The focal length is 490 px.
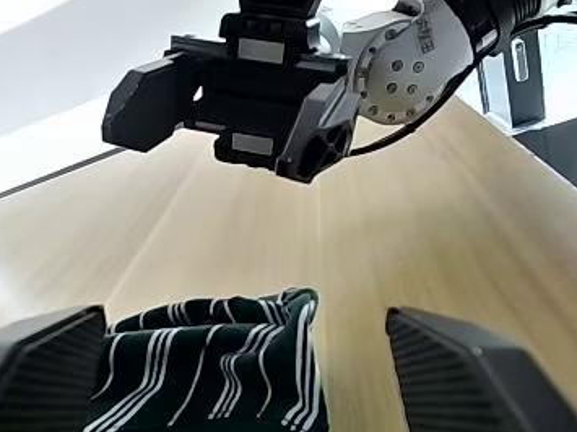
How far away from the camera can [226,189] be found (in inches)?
18.61

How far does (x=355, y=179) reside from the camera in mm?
400

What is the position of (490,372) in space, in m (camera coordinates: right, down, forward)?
(0.027, 0.021, 0.067)

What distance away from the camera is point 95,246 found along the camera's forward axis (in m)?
0.449

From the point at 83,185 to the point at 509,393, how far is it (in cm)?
69.6

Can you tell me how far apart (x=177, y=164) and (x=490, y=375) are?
1.866 ft

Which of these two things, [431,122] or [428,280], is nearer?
[428,280]

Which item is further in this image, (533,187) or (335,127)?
(533,187)

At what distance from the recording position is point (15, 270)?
0.457 metres

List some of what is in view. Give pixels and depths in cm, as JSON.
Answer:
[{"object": "T-shirt", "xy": [199, 400], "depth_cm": 18.9}]

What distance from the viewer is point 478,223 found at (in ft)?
0.943

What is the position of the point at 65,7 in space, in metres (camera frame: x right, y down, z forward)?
(-0.363, -0.338, 0.802)

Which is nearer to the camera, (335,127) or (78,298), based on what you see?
(335,127)

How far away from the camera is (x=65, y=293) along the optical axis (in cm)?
37.4

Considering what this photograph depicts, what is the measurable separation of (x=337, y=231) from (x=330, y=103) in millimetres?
144

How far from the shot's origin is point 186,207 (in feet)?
1.526

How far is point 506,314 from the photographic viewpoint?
0.710 ft

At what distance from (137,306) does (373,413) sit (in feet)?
0.622
